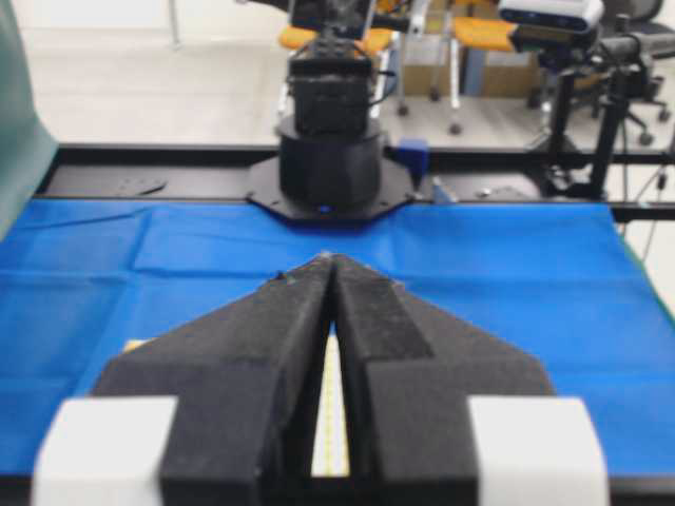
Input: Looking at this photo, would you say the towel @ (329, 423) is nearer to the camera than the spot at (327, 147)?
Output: Yes
